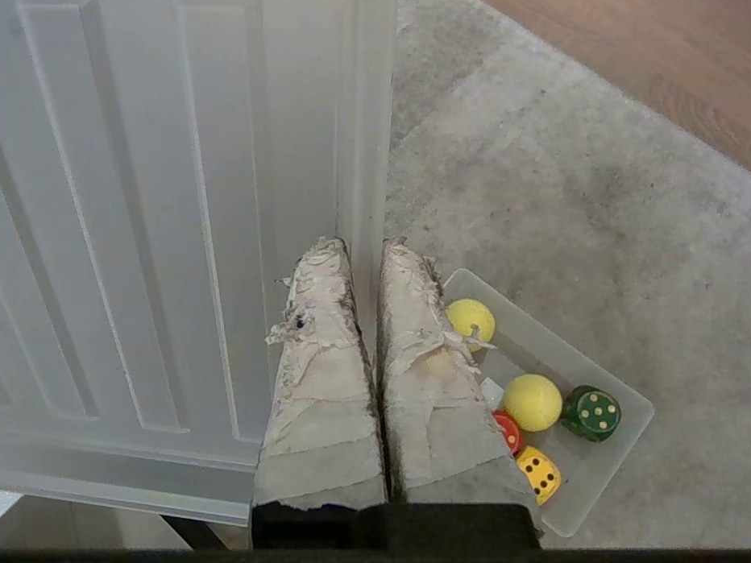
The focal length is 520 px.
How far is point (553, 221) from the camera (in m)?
0.717
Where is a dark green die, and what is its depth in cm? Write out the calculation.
Location: (591, 412)
Edges: (581, 437), (601, 390)
Size in the image = √((601 - 581)² + (437 - 390)²) = 51 px
Real size ≈ 5.8 cm
Depth = focal length · real size / size in the image = 520 · 5.8 / 51 = 59.1 cm
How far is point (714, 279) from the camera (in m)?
0.672
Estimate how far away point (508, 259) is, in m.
0.703
